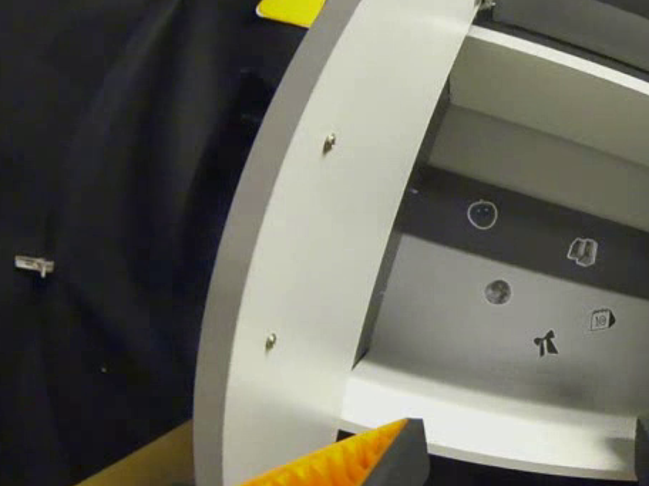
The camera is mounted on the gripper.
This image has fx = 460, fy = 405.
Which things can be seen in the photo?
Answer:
White and grey furniture, black fabric, small metal pieces, small stickers, orange gripper finger, yellow object
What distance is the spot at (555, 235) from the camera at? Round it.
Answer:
about 0.61 metres
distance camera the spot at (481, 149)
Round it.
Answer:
about 0.64 metres
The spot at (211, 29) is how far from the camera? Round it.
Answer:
about 0.94 metres
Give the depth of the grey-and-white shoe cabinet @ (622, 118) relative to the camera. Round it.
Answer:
about 0.44 metres
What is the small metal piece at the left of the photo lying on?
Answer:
The black fabric
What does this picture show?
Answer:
A close view from a robot's gripper of a white and grey piece of furniture with an open compartment, next to black fabric.
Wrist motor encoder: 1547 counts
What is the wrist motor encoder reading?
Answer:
1547 counts
